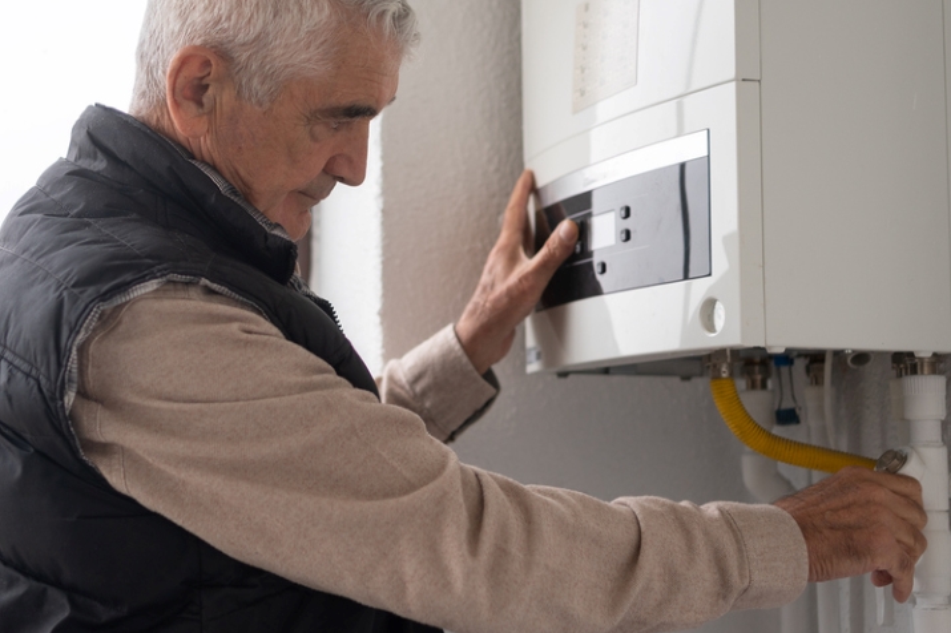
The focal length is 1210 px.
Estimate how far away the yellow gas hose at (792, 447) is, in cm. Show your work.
Opposite edges: (711, 378), (870, 469)
Real size ≈ 16.9 cm
Apparent size = sqrt((870 - 711)^2 + (469 - 378)^2) = 183 px
Depth = focal length * real size / apparent size = 1210 * 16.9 / 183 = 111.7 cm
